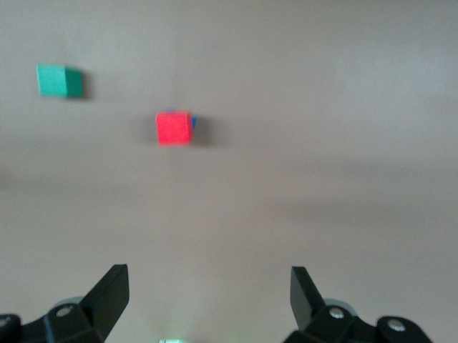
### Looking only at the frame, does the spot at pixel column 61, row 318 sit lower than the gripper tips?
yes

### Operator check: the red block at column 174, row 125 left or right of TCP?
left

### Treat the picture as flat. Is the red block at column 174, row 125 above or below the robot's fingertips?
above

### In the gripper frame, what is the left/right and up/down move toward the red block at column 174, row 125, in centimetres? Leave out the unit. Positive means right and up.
[-7.8, 10.2]

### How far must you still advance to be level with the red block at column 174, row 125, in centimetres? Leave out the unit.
29.8

